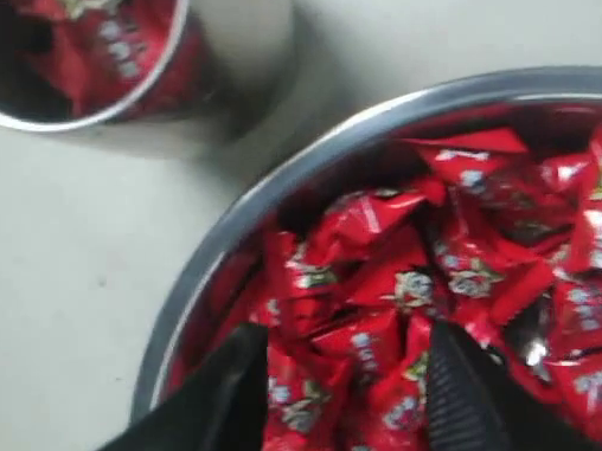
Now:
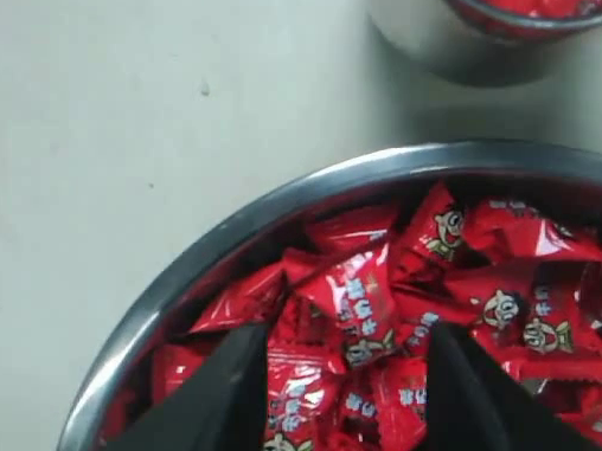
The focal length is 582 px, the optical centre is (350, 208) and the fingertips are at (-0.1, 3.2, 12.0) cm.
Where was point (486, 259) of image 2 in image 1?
[357, 260]
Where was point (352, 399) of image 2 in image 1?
out of view
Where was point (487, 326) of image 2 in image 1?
[416, 309]
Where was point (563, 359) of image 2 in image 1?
[508, 288]
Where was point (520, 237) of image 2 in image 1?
[354, 226]
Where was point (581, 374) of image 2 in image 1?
[531, 290]
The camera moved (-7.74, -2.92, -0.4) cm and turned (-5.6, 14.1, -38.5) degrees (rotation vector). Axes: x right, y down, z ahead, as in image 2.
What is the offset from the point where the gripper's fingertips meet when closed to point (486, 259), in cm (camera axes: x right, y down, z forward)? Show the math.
Same point in image 1: (357, 260)
Lens distortion: small
With the camera's turn undone = (357, 260) rotated by (5.6, -14.1, 38.5) degrees = (206, 153)
Parallax in x = 206 - 486 = -280 px
Pixels from centre = 206 - 350 = -144 px
Depth = (focal length * move right - pixels from centre * move ahead) / parallax = (582 * (-7.74) - (-144) * (-0.4)) / (-280) = (-4504.68 - 57.6) / (-280) = -4562.28 / (-280) = 16.3 cm
Right of the camera = (x - centre x) * depth / focal length = (486 - 350) * 16.3 / 582 = 3.8 cm
Down from the camera = (y - centre y) * depth / focal length = (259 - 208) * 16.3 / 582 = 1.4 cm
Offset = (right, down, depth) - fingertips = (3.8, 1.4, 16.3) - (-0.1, 3.2, 12.0) = (3.9, -1.8, 4.3) cm
Would closing now pinch that exact spot? no
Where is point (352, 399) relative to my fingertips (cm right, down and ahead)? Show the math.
Same point in image 1: out of view, so can't triangulate
Estimated depth: about 17.1 cm
Right of the camera = (x - centre x) * depth / focal length = (352 - 350) * 17.1 / 582 = 0.1 cm
Down from the camera = (y - centre y) * depth / focal length = (399 - 208) * 17.1 / 582 = 5.6 cm
Offset = (right, down, depth) - fingertips = (0.1, 5.6, 17.1) - (-0.1, 3.2, 12.0) = (0.2, 2.4, 5.1) cm
Would closing now pinch that exact spot? no
